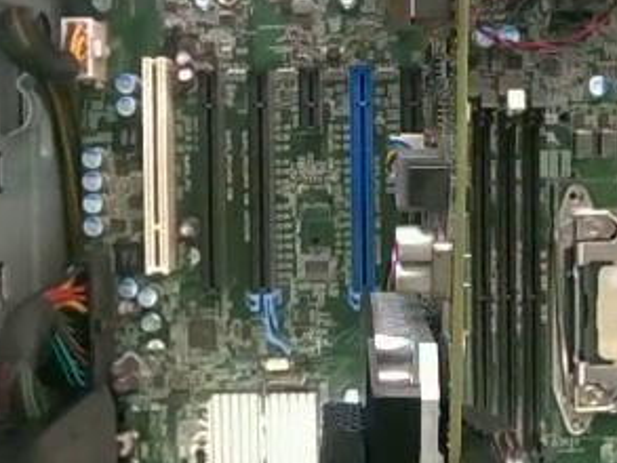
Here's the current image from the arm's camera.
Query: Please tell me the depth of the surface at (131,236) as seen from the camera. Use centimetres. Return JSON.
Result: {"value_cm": 34.8}
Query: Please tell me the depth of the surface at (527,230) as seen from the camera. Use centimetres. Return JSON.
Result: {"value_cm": 33.5}
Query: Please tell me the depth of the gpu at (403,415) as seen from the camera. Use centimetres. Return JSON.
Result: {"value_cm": 12.7}
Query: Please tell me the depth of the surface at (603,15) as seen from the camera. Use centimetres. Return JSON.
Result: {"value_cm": 32.6}
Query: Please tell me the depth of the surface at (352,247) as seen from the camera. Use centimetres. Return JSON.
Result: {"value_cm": 33.4}
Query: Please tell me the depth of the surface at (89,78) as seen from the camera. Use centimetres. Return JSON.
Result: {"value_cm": 32.6}
